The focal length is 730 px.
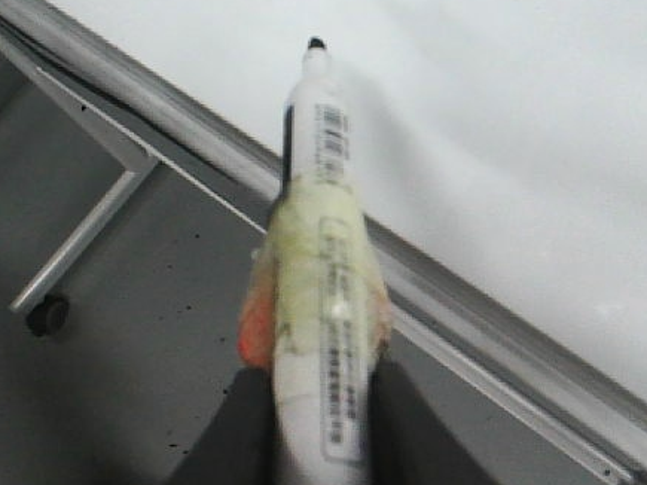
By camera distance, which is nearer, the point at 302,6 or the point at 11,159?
the point at 302,6

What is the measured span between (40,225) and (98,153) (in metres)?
0.150

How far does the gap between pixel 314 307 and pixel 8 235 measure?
1217 mm

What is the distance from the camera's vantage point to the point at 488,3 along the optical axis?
0.173 m

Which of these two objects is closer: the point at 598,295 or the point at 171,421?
the point at 598,295

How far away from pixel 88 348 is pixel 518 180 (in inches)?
40.84

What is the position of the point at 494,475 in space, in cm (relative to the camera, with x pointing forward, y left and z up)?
(97.5, -22.6, -30.7)

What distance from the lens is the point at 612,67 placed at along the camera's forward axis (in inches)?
6.40

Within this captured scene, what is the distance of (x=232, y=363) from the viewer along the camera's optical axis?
1.081 m

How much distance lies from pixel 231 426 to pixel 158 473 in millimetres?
1027

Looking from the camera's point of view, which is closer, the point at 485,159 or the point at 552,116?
the point at 552,116

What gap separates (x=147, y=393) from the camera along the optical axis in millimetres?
1091

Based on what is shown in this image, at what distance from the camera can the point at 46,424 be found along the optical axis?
110.3 cm

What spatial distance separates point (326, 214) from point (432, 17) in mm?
85

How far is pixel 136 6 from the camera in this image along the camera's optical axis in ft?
0.848

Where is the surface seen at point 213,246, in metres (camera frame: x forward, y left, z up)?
(1.142, 0.173, -0.006)

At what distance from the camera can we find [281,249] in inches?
4.83

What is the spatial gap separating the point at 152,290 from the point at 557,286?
3.257ft

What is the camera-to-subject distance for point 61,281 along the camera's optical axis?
1.169m

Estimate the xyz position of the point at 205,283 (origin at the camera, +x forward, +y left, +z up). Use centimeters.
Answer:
(112.7, 18.2, -6.3)

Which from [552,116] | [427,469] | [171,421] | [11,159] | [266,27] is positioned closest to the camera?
[427,469]

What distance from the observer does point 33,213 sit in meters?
1.214

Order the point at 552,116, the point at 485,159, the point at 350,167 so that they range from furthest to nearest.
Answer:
the point at 485,159 > the point at 552,116 > the point at 350,167
